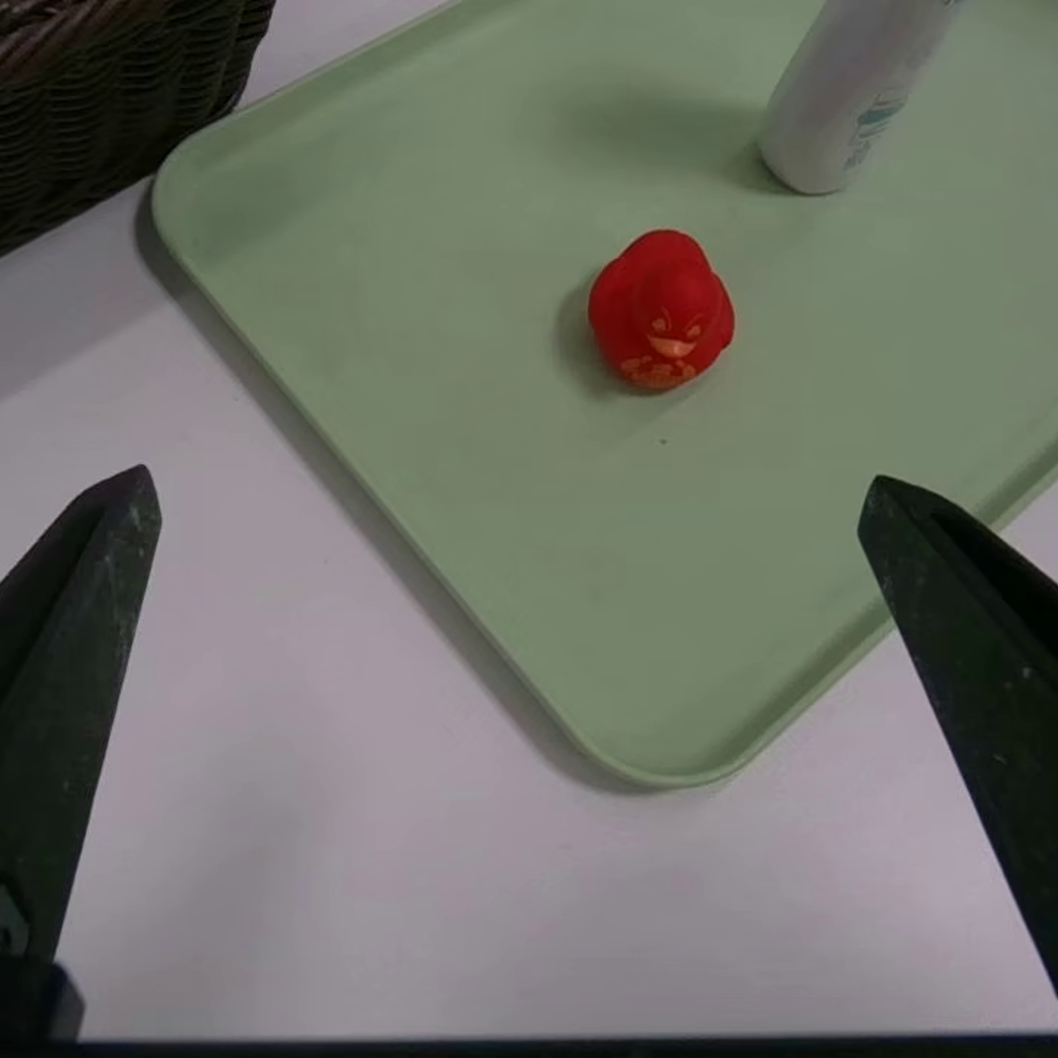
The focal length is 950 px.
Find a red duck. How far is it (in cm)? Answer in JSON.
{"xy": [663, 321], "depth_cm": 28.1}
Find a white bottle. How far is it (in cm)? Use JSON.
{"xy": [832, 122], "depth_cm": 31.6}
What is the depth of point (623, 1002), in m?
0.244
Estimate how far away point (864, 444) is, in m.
0.307
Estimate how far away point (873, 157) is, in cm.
35.5
